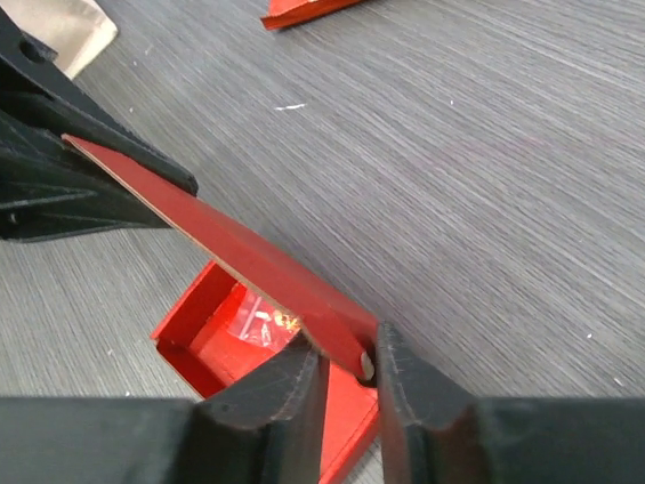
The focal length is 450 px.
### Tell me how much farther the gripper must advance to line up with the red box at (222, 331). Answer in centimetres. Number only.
5.8

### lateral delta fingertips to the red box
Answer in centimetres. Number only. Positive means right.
-7.7

